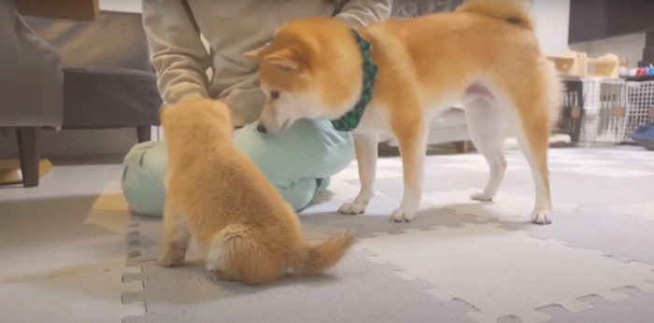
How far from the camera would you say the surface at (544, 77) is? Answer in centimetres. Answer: 144 centimetres
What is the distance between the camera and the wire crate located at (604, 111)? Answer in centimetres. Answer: 346 centimetres
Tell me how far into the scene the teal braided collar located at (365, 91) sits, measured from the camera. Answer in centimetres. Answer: 137 centimetres
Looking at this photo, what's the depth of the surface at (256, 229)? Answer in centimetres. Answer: 101 centimetres
